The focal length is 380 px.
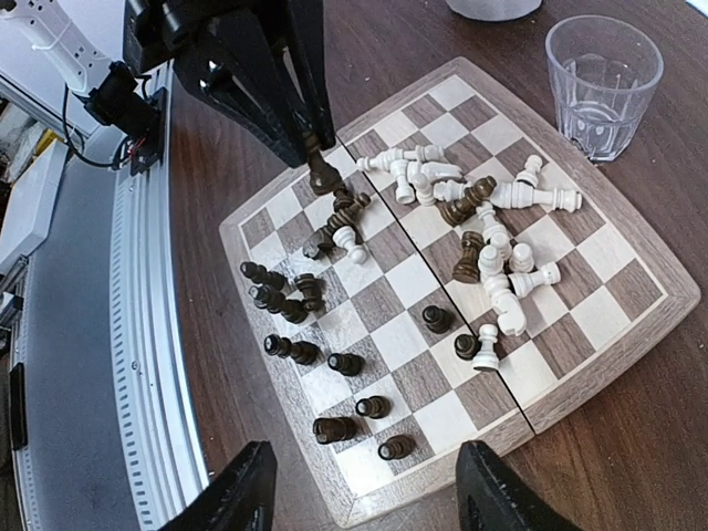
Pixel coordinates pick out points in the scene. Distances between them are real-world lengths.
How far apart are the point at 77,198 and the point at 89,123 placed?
20.8 cm

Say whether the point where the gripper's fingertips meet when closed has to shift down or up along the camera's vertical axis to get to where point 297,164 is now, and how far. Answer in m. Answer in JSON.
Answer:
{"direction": "up", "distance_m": 0.101}

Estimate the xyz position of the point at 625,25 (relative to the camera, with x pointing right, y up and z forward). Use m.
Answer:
(0.189, 0.168, 0.183)

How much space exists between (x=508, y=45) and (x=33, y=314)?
87.0cm

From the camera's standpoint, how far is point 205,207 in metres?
0.402

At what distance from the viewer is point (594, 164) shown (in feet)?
0.827

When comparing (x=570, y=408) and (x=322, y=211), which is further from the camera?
(x=322, y=211)

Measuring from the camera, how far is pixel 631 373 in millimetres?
196

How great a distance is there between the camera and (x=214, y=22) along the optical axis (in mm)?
118

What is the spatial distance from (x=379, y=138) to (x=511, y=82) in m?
0.142

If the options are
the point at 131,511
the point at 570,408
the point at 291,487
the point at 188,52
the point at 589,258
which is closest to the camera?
the point at 188,52

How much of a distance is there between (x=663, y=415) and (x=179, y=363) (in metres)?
0.414

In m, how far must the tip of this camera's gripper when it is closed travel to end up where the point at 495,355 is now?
0.135

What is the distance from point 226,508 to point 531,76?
380 millimetres

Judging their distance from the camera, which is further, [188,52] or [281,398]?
[281,398]

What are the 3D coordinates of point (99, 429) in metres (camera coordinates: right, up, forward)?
(-0.322, -0.207, 0.356)

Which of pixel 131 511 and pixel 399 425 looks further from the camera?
pixel 131 511

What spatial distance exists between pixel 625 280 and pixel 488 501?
19.2 centimetres

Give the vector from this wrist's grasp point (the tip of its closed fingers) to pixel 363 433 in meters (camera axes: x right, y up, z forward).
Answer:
(0.001, -0.057, 0.136)

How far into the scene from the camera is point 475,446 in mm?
88

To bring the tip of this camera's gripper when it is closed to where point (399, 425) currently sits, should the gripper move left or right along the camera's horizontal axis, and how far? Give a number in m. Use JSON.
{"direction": "right", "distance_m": 0.024}

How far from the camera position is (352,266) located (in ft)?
0.899

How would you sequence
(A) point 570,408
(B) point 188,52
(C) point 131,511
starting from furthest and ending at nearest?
(C) point 131,511 > (A) point 570,408 > (B) point 188,52

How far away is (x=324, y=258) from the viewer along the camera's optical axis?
285 millimetres

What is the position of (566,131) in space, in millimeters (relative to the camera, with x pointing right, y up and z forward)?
(161, 102, 250)

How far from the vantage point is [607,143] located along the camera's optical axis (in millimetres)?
226

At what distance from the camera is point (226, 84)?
163mm
